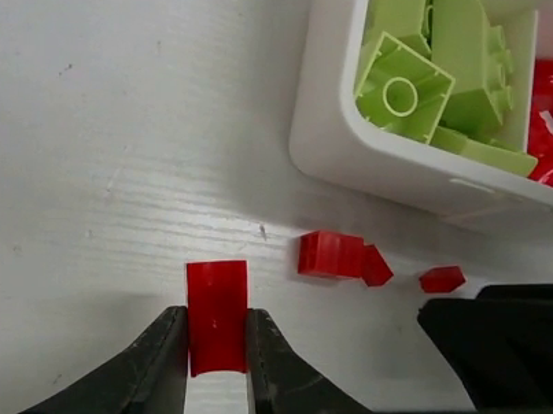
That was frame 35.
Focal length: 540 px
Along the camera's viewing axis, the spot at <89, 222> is nineteen centimetres out.
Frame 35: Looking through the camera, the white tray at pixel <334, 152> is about eighteen centimetres away.
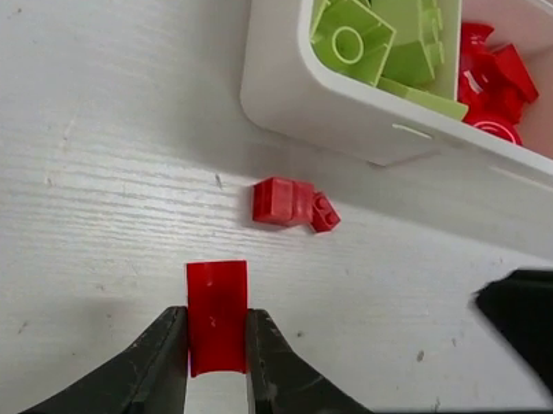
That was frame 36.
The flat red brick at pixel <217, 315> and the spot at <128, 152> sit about nine centimetres from each other.
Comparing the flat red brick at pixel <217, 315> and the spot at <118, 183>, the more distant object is the spot at <118, 183>.
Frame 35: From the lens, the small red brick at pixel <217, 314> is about fourteen centimetres away.
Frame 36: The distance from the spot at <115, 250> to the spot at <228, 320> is seven centimetres.
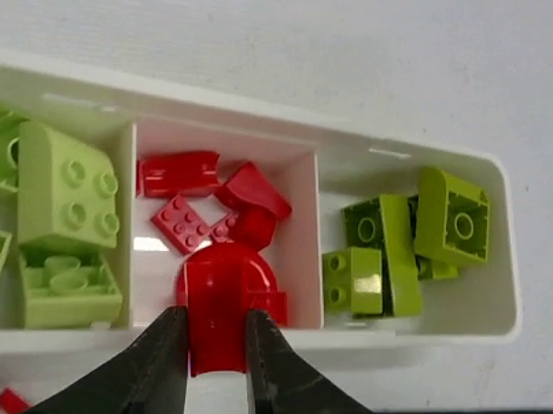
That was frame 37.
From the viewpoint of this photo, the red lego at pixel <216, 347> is fourteen centimetres away.
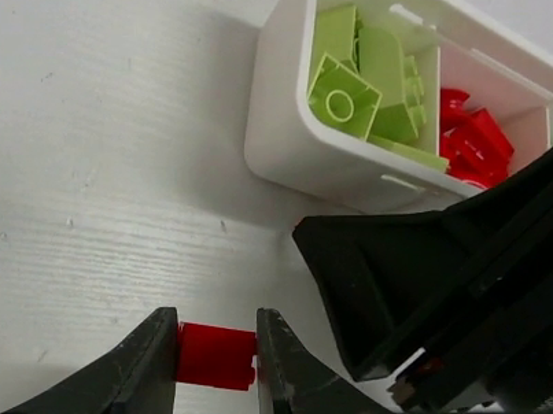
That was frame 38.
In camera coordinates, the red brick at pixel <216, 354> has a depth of fourteen centimetres.
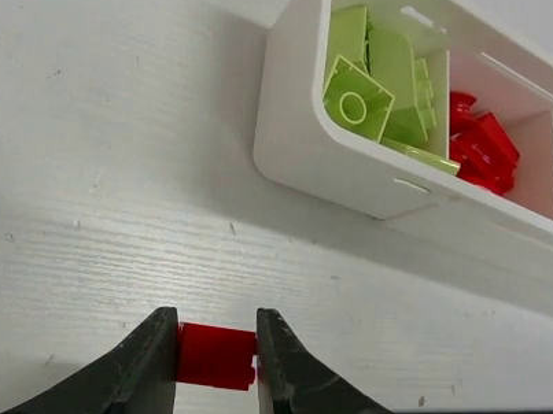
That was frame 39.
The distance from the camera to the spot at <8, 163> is nineteen centimetres.
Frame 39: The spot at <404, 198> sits twenty-four centimetres from the camera.
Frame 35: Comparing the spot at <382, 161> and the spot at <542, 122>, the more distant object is the spot at <542, 122>.
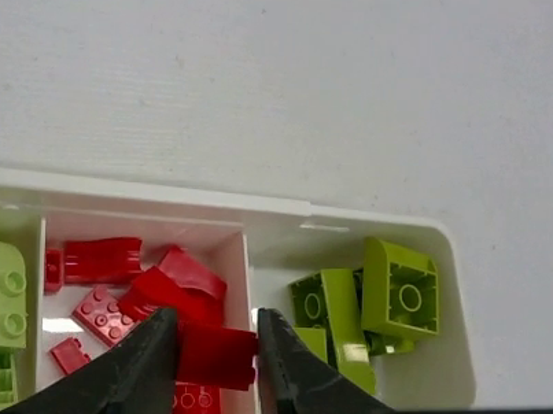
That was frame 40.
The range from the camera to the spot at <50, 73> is twenty-seven centimetres.
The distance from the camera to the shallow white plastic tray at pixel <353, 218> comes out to twenty-five centimetres.
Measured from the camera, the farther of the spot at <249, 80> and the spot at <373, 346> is the spot at <249, 80>.
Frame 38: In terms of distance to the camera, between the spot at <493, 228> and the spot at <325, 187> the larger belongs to the spot at <325, 187>.
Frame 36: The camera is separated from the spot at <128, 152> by twenty centimetres.
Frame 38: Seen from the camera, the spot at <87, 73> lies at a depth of twenty-two centimetres.
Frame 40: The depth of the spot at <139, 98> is twenty-nine centimetres.
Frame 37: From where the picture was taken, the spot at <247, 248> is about twenty-five centimetres away.
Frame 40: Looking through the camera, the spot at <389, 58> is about forty centimetres away.
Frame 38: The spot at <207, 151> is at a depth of twenty-four centimetres.
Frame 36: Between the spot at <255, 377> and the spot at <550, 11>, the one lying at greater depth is the spot at <550, 11>.
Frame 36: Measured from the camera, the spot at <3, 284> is seventeen centimetres away.
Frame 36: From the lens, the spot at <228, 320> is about fourteen centimetres away.
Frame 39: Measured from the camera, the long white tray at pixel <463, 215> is twenty-five centimetres away.
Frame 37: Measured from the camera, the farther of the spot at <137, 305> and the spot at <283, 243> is the spot at <283, 243>.
